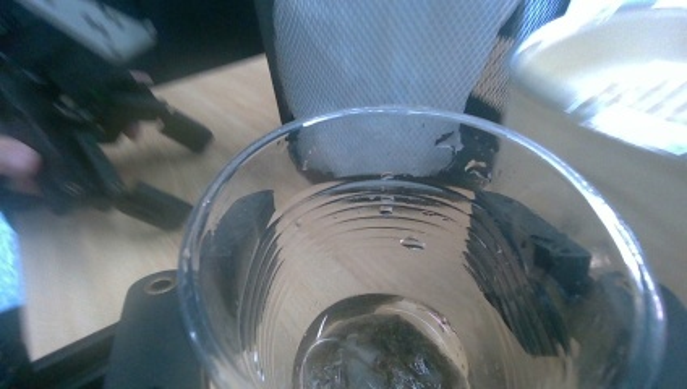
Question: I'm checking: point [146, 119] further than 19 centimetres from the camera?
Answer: Yep

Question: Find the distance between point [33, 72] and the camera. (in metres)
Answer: It's 0.192 metres away.

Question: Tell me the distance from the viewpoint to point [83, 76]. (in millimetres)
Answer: About 201 millimetres from the camera.

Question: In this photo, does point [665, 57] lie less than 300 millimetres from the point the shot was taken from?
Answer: Yep

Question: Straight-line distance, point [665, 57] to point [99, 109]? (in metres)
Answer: Around 0.308 metres, point to point.

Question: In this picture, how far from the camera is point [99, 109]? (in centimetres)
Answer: Maybe 22.9 centimetres.

